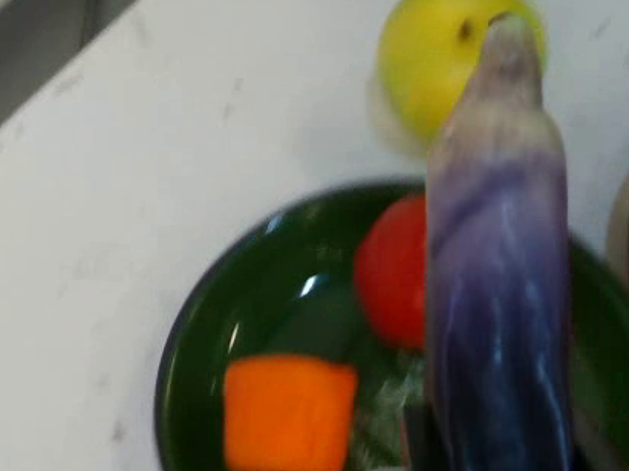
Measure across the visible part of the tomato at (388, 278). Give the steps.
Actual span ≈ 6.3 cm
Opposite edges: (388, 341), (390, 205)
Span in pixels = √((390 - 388)² + (341 - 205)²) = 136 px
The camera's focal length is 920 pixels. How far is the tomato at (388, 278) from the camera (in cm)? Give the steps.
Distance = focal length · actual span / span in pixels = 920 · 6.3 / 136 = 42.6 cm
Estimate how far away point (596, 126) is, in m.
0.48
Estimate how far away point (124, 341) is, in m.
0.47
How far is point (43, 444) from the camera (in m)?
0.45
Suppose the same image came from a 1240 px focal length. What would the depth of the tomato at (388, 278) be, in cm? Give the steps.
Distance = focal length · actual span / span in pixels = 1240 · 6.3 / 136 = 57.4 cm
